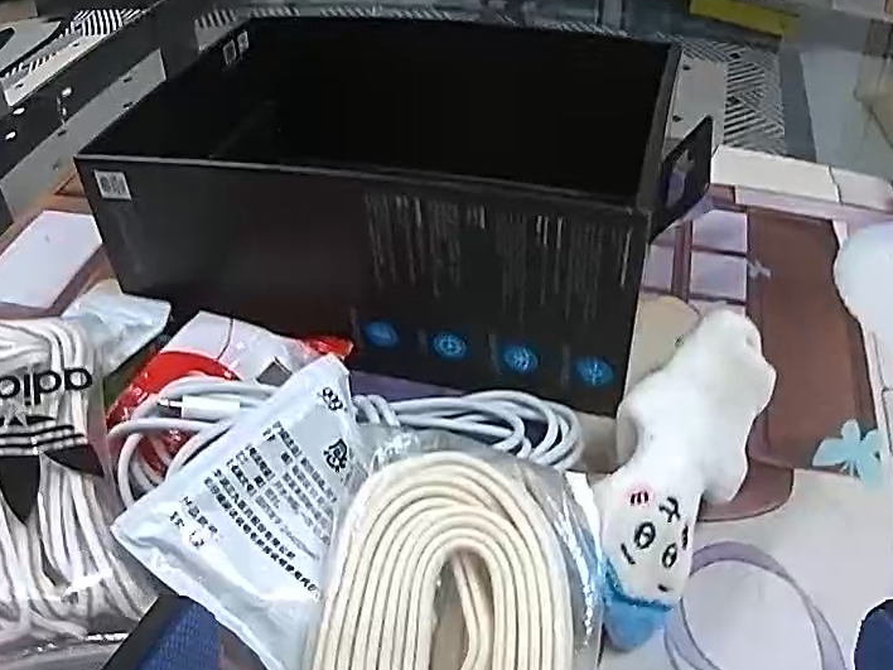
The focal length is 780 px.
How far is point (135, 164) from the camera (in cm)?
19.6
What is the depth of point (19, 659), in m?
0.143
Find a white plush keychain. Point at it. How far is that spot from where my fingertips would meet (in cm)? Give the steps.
Where the fingertips would meet: pixel (545, 603), depth ≈ 12.9 cm
White plush keychain: pixel (688, 419), depth ≈ 18.4 cm
Forward = object depth − fingertip depth = 18.4 − 12.9 = 5.5 cm
Right of the fingertips ≈ 3.5 cm
Down from the fingertips ≈ -2.9 cm
Total distance = √(forward² + right² + down²) = √(5.5² + 3.5² + (-2.9)²) = 7.1 cm
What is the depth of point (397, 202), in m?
0.190
